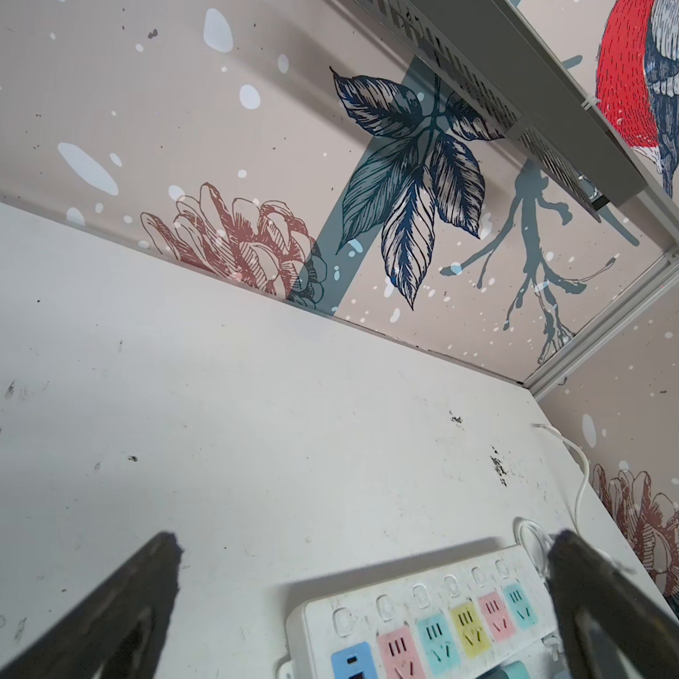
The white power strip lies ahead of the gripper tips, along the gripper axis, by 124 millimeters.
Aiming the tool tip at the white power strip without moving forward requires 73 millimeters right and 262 millimeters down.
